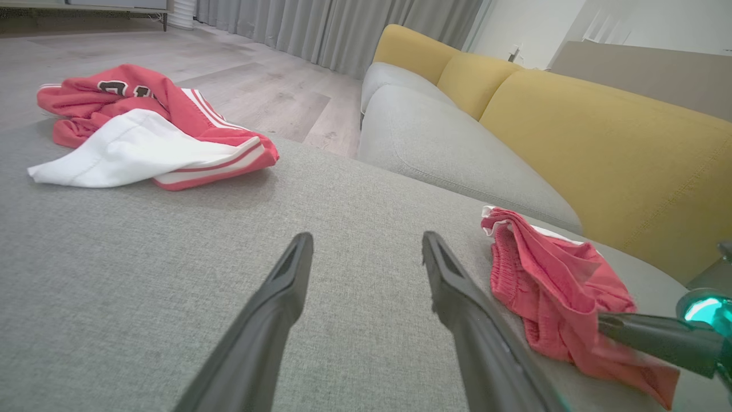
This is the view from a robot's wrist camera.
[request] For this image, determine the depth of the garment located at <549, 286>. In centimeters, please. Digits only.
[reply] 21.0
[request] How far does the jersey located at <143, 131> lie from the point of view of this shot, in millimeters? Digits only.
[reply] 238
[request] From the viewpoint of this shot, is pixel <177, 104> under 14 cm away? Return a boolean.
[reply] False
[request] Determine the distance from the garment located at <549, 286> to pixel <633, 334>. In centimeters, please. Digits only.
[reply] 5.9
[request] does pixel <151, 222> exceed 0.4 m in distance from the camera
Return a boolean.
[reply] False
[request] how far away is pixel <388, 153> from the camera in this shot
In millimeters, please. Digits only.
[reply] 674
